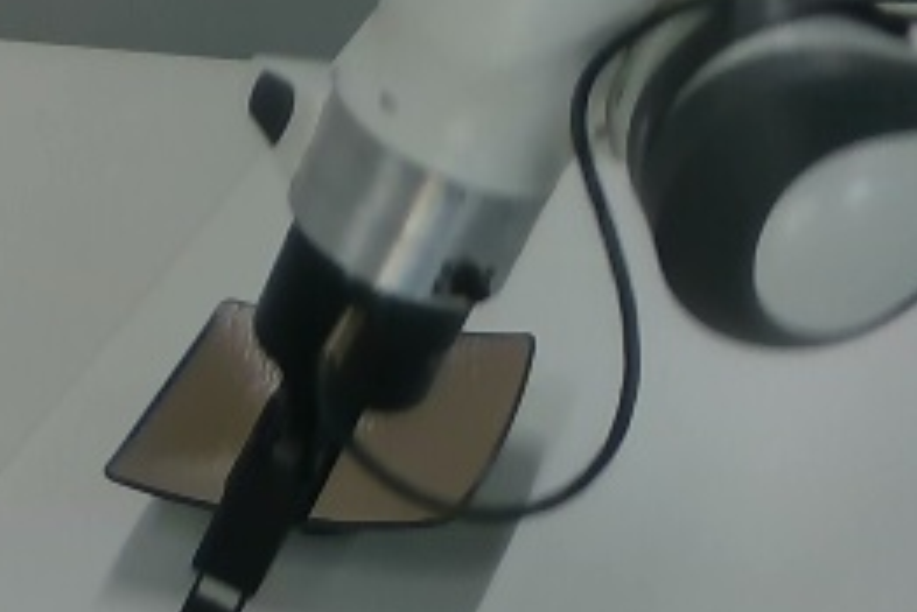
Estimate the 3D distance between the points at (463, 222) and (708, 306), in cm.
9.1
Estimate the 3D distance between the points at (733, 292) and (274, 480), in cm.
18.3
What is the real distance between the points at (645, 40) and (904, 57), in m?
0.092
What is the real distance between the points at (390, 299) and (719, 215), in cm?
14.9
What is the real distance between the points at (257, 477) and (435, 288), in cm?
9.4
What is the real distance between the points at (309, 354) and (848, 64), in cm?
22.0
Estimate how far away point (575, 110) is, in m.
0.725
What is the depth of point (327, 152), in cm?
74.2
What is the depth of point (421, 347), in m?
0.775
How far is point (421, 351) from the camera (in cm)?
77.6
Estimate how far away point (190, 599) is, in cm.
83.1
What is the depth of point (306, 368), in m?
0.779
